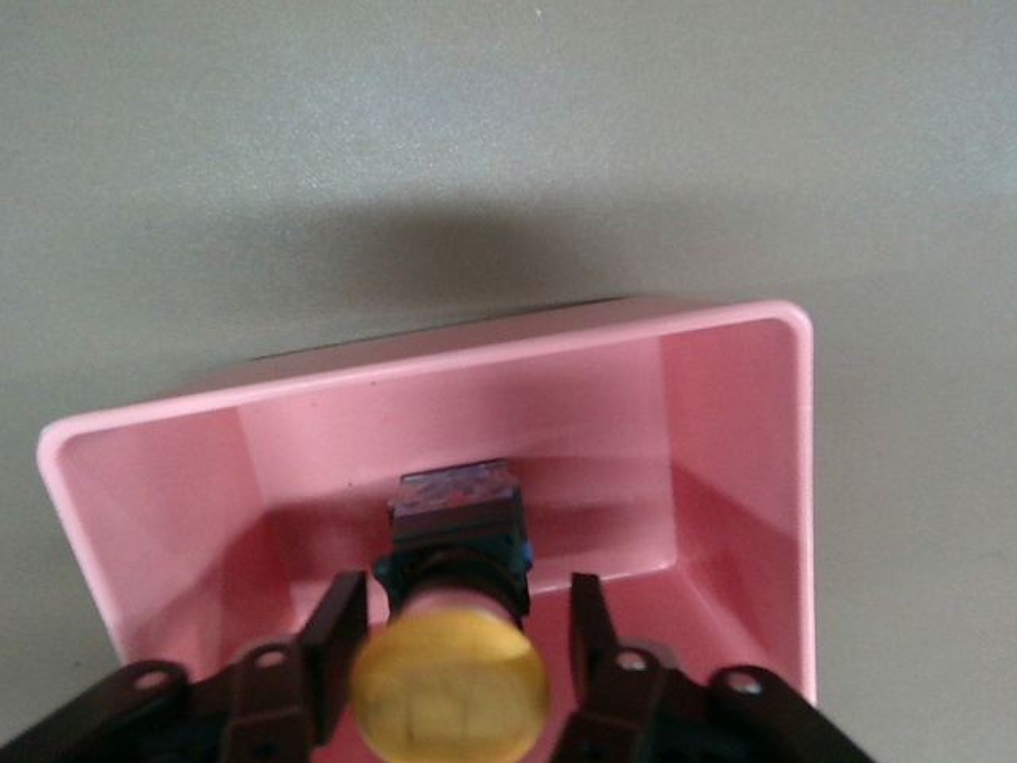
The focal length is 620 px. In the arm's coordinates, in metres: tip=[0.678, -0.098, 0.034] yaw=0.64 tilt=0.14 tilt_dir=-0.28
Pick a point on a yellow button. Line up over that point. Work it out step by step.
Yellow button: pixel (450, 682)
Going straight down, the gripper lands at: (468, 542)
Offset right in the picture ≈ -0.005 m
Offset up in the picture ≈ 0.019 m, after correcting for the viewing angle (in raw pixels, the point is below the landing spot)
Picture right, in the arm's axes = (cos(yaw), sin(yaw)) = (cos(0.64), sin(0.64)) = (0.802, 0.597)
Picture up, in the arm's axes = (-sin(yaw), cos(yaw)) = (-0.597, 0.802)
Move = offset right × picture right + offset up × picture up = -0.005 × (0.802, 0.597) + 0.019 × (-0.597, 0.802) = (-0.015, 0.012) m
New position = tip + move = (0.678, -0.098) + (-0.015, 0.012) = (0.663, -0.086) m
Distance to move = √((-0.015)² + 0.012²) = 0.019 m
Already lined up (within 0.02 m)? 0.019 < 0.02, so yes
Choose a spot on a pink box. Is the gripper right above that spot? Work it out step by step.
Pink box: pixel (647, 420)
Going straight down, the gripper lands at: (468, 542)
Offset right in the picture ≈ 0.058 m
Offset up in the picture ≈ 0.039 m
Picture right, in the arm's axes = (cos(yaw), sin(yaw)) = (cos(0.64), sin(0.64)) = (0.802, 0.597)
Picture up, in the arm's axes = (-sin(yaw), cos(yaw)) = (-0.597, 0.802)
Move = offset right × picture right + offset up × picture up = 0.058 × (0.802, 0.597) + 0.039 × (-0.597, 0.802) = (0.023, 0.066) m
New position = tip + move = (0.678, -0.098) + (0.023, 0.066) = (0.701, -0.032) m
Distance to move = √(0.023² + 0.066²) = 0.070 m
Lined up (within 0.02 m)? 0.070 ≥ 0.02, so no
